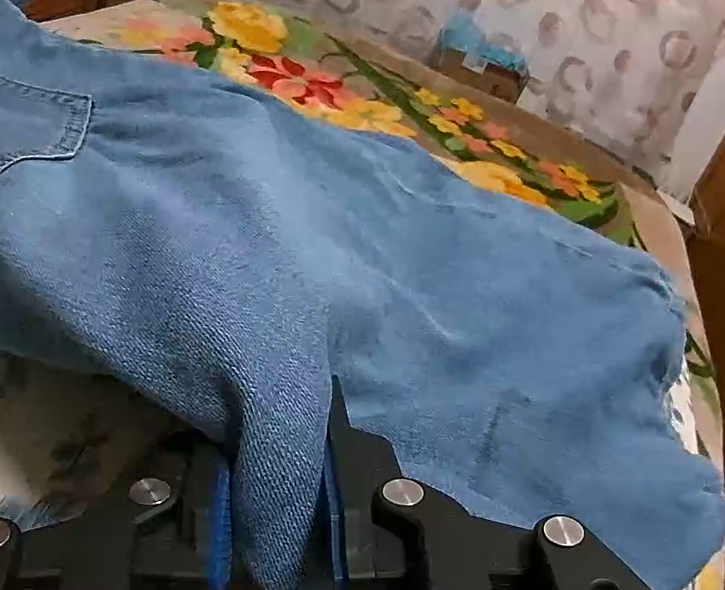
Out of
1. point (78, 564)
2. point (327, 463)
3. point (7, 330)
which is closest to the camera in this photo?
point (78, 564)

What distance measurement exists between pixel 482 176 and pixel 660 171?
1221 mm

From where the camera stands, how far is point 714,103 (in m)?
1.531

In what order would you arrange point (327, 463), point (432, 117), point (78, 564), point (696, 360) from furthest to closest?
point (432, 117), point (696, 360), point (327, 463), point (78, 564)

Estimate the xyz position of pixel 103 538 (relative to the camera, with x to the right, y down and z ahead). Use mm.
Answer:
(-34, 35, 63)

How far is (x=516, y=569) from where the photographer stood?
68 millimetres

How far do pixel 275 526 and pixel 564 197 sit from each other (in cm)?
102.3

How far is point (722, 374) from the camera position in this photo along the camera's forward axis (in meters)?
1.241

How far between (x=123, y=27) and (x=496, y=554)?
3.614 feet

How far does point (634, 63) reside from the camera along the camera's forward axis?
154.9cm

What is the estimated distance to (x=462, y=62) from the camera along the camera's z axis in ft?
5.111

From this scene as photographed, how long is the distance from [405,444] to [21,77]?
9.49 inches

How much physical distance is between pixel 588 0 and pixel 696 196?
2.666ft

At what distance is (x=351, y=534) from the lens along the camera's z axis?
0.236 ft

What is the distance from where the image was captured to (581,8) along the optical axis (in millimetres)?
1516

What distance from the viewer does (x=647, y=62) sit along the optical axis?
152.8 cm

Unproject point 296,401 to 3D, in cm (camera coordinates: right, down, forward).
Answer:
(-1.1, 1.8, 9.1)

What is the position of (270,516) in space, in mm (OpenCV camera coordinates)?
(-14, 37, 82)

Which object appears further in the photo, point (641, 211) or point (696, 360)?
point (641, 211)

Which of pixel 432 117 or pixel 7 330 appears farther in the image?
pixel 432 117

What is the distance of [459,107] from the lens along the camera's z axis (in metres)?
1.135

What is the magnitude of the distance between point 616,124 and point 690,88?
0.321 m

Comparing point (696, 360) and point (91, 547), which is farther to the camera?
point (696, 360)
